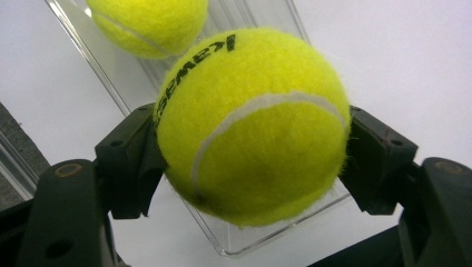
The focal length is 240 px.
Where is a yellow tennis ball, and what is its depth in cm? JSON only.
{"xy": [153, 27], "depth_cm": 12.3}
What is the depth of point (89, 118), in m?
0.191
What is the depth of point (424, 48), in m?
0.201
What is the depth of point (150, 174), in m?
0.080
